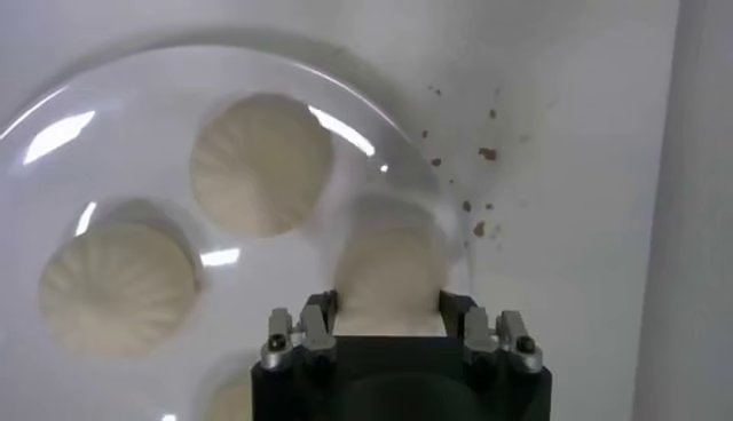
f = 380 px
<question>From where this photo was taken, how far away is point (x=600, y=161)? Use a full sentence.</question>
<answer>Measured from the camera, point (x=600, y=161) is 30.6 cm away.</answer>
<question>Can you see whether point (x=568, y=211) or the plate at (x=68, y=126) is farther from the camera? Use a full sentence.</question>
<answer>Looking at point (x=568, y=211) and the plate at (x=68, y=126), the one further back is point (x=568, y=211).</answer>
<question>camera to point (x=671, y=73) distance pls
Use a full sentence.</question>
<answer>The depth of point (x=671, y=73) is 30.9 cm.</answer>
